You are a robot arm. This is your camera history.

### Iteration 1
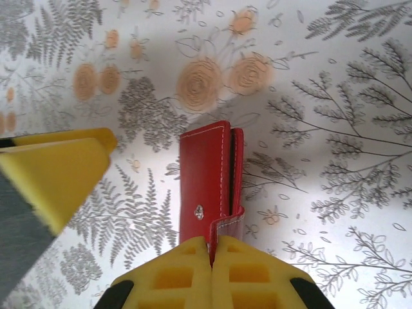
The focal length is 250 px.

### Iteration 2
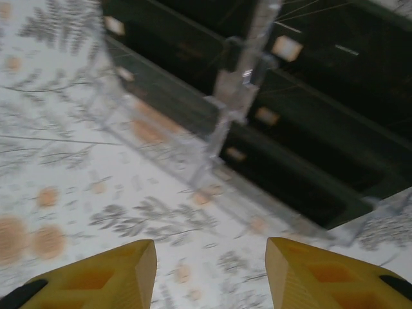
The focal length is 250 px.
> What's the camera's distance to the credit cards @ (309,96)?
4.6 inches
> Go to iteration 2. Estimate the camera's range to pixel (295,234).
7.6 inches
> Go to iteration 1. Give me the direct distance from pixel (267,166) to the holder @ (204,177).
1.8 inches
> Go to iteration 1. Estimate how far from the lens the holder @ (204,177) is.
5.8 inches
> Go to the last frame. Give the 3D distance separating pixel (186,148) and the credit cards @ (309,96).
4.5 inches
